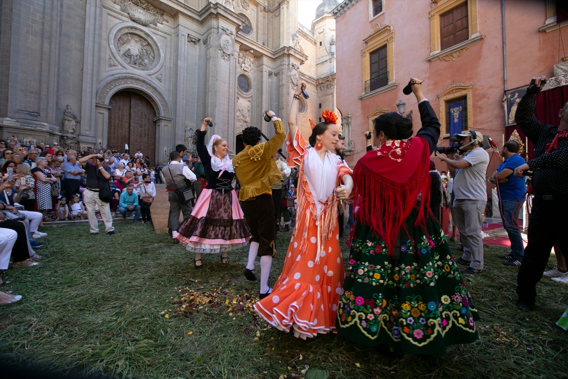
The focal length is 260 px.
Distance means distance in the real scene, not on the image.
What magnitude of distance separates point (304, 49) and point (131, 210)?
87.5 feet

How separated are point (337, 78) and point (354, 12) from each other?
13.5ft

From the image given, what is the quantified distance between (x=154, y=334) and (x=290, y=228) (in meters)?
5.64

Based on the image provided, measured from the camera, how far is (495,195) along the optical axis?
8828 millimetres

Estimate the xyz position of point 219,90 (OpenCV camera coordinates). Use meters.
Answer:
(-3.98, -6.10, 16.31)

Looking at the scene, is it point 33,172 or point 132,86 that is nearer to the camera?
point 33,172

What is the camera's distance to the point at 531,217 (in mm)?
2766

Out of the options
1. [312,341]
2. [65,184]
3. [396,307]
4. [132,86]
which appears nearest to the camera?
[396,307]

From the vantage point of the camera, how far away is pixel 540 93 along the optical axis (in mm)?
10281

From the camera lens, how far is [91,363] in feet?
6.15

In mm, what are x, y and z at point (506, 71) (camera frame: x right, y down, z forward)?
(9009, -4767, 10703)

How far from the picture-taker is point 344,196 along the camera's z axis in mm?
1906

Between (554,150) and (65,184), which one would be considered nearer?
(554,150)

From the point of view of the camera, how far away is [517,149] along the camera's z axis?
14.1 ft

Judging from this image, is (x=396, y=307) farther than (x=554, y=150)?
No

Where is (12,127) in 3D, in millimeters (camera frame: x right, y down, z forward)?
(-10478, -2382, 10172)

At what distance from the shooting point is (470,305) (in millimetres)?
1908

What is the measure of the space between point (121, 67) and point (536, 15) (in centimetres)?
1866

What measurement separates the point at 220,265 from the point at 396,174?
3128 millimetres

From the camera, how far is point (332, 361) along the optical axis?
6.26 ft

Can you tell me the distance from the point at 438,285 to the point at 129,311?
8.97 feet

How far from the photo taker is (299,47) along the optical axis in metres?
23.9

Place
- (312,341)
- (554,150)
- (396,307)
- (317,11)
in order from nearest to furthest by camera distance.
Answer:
(396,307) < (312,341) < (554,150) < (317,11)
